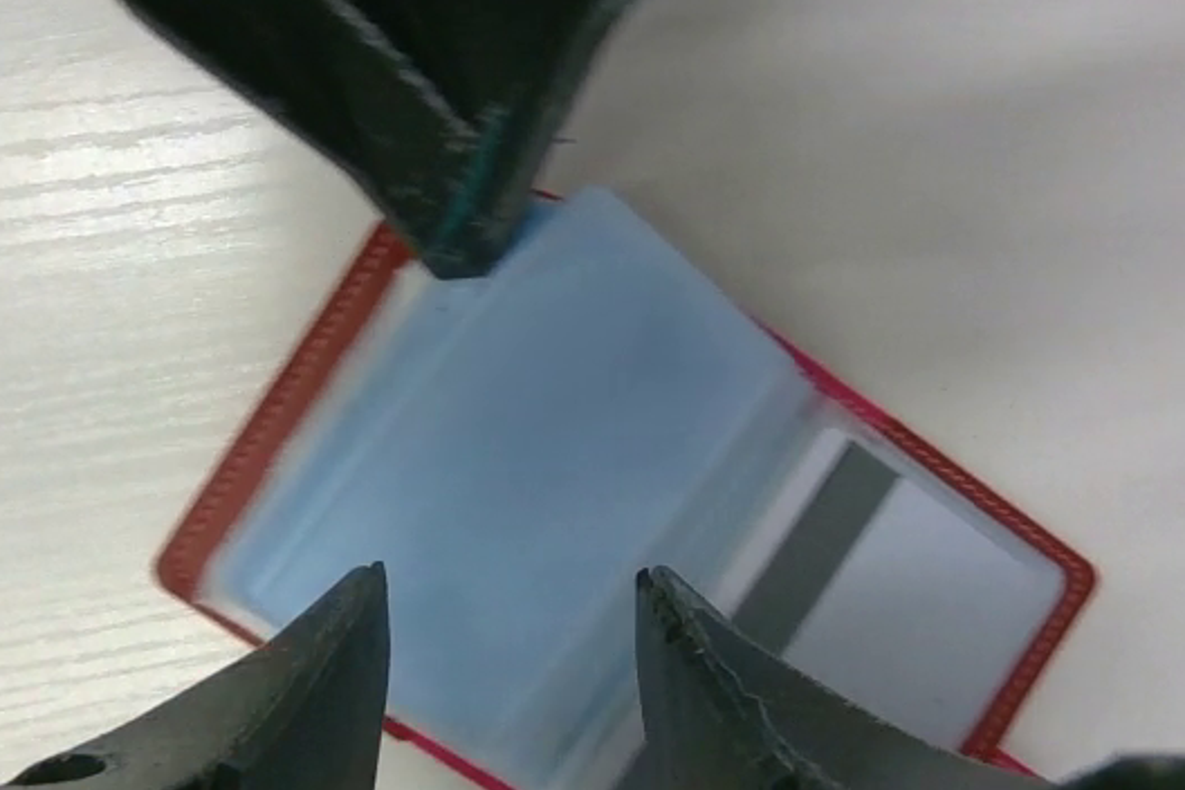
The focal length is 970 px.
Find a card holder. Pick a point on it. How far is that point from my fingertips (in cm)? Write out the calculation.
Where the fingertips would meet: at (509, 584), depth: about 15.0 cm
Card holder: at (542, 427), depth: about 17.5 cm
Ahead = object depth - fingertip depth = 17.5 - 15.0 = 2.5 cm
Right of the fingertips: about 0.5 cm
Down from the fingertips: about -2.5 cm
Straight-line distance = sqrt(ahead^2 + right^2 + down^2) = sqrt(2.5^2 + 0.5^2 + (-2.5)^2) = 3.6 cm
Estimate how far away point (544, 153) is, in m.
0.133
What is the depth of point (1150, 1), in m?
0.194
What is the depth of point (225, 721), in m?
0.087
